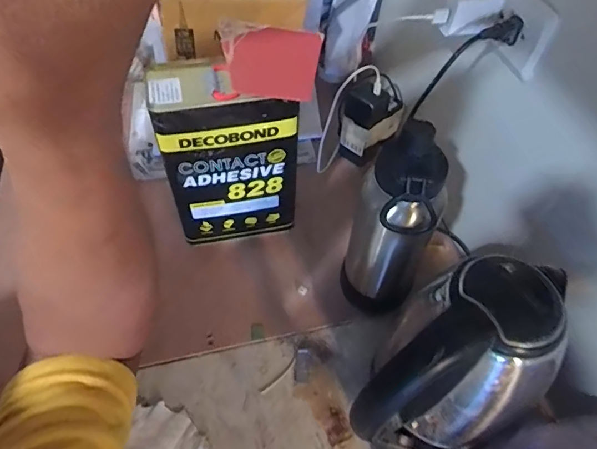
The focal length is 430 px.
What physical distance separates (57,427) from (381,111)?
58.9cm

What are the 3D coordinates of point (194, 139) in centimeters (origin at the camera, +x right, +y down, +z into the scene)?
(-11.4, -9.3, 47.5)

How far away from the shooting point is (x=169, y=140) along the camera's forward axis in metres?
0.472

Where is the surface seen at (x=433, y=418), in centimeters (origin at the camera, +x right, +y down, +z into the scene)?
(13.2, 19.0, 42.5)

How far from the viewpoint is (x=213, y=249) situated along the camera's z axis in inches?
24.27

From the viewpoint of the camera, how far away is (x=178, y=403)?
1.605ft

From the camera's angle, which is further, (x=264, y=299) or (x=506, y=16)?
(x=264, y=299)

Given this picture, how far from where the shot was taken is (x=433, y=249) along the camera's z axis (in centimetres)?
63.3

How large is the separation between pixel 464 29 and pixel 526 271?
27.6 centimetres

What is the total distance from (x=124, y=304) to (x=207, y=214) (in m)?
0.332

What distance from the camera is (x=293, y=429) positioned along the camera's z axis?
1.558 ft

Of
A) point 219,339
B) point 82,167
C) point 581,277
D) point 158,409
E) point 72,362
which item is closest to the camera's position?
point 82,167

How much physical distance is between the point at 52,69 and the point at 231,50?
367mm

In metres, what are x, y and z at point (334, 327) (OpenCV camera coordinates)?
(0.046, 0.131, 0.550)

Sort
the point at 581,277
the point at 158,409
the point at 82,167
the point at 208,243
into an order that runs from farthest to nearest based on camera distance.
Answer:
the point at 208,243
the point at 158,409
the point at 581,277
the point at 82,167

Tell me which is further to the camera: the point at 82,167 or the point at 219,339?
the point at 219,339

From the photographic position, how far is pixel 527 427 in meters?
0.370

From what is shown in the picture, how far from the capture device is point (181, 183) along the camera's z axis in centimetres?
51.8

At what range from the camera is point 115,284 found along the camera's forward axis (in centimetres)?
22.6

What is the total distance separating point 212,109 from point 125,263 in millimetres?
272

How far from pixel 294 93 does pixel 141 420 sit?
386 mm

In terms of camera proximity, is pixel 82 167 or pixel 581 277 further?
pixel 581 277

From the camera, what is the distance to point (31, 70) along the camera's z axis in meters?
0.100
